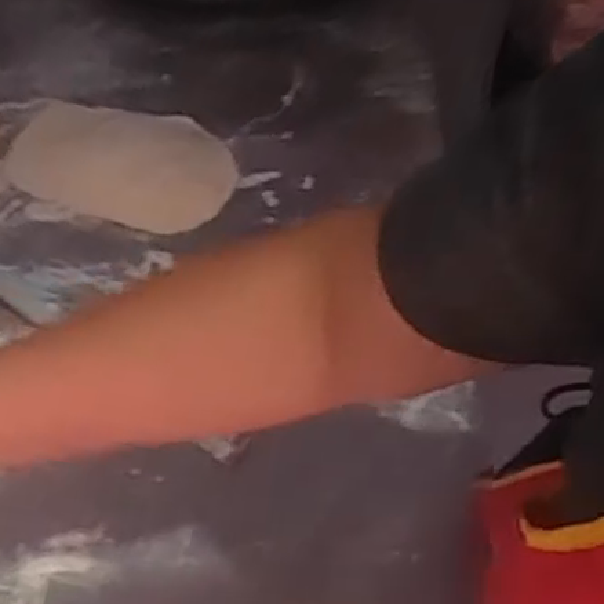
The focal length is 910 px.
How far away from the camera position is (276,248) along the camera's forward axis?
39.9cm

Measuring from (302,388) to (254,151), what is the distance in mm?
422

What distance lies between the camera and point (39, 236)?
2.454ft

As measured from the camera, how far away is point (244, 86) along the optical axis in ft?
2.804

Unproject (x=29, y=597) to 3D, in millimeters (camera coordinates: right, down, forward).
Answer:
(-178, 193, 593)

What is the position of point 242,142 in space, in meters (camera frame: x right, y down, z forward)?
(-0.053, -0.140, 0.793)

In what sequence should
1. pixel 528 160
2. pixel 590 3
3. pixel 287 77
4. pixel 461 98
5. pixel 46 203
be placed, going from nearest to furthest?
pixel 528 160
pixel 46 203
pixel 287 77
pixel 590 3
pixel 461 98

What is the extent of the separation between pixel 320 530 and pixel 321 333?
0.280m

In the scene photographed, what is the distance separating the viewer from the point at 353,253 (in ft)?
1.315

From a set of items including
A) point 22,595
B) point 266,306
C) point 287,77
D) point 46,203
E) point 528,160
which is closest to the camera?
point 528,160

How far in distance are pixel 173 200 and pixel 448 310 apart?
46.2 centimetres

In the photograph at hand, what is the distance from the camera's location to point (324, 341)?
0.401 metres

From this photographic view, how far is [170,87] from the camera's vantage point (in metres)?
0.844

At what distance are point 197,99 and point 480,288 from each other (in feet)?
1.942

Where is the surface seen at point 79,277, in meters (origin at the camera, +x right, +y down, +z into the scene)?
(-0.179, -0.019, 0.725)

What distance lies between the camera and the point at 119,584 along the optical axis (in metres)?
0.599

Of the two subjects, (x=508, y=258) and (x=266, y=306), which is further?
(x=266, y=306)

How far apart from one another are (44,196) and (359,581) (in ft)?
1.319

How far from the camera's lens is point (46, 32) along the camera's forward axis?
0.895m

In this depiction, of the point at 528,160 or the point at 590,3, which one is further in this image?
the point at 590,3

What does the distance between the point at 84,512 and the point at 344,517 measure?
18.0 cm

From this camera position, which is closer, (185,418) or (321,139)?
(185,418)

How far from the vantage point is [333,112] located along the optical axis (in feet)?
2.754
